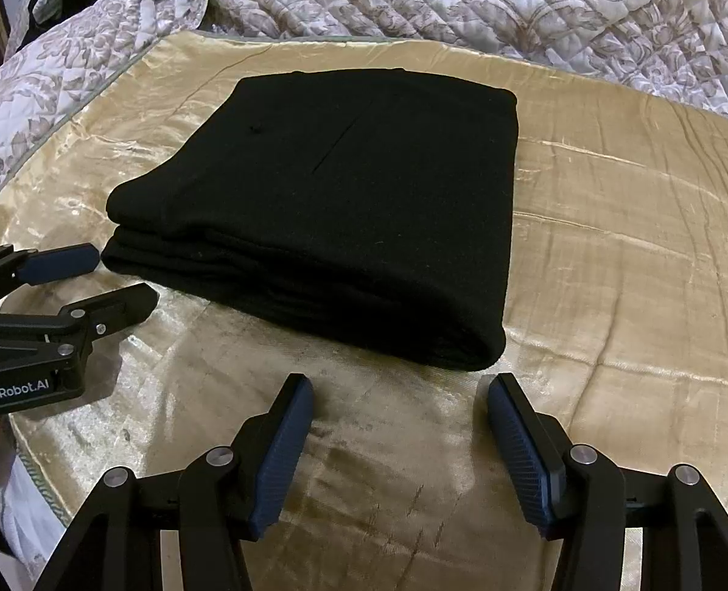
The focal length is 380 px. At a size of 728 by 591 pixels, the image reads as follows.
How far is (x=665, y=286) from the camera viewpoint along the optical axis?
0.122m

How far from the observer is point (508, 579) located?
0.244 ft

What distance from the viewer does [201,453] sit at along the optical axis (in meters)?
0.110

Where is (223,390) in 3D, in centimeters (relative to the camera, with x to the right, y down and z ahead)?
(-5.0, 3.4, 12.4)

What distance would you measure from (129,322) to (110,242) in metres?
0.063

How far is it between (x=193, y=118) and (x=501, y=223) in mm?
299

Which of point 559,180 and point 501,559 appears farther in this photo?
point 559,180

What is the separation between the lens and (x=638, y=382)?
0.331 feet

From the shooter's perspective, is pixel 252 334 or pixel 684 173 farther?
pixel 684 173

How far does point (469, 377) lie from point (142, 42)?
22.45 inches

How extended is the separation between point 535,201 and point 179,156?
0.633ft

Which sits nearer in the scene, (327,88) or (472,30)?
(327,88)

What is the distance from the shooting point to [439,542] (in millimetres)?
85

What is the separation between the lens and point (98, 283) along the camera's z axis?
0.177 meters

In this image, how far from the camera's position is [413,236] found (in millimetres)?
119

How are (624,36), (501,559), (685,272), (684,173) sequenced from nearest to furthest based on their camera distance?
1. (501,559)
2. (685,272)
3. (684,173)
4. (624,36)

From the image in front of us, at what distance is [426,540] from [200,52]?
545 mm

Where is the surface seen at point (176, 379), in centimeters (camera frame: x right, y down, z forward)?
(-7.3, 3.2, 13.0)

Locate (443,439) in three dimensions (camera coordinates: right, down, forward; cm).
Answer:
(2.3, 4.3, 10.3)

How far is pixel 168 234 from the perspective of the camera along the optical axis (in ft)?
0.463

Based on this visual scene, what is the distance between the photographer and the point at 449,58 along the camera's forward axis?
11.71 inches

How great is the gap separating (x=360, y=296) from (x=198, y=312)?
3.11 inches

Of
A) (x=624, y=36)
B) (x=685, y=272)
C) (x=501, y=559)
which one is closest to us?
(x=501, y=559)
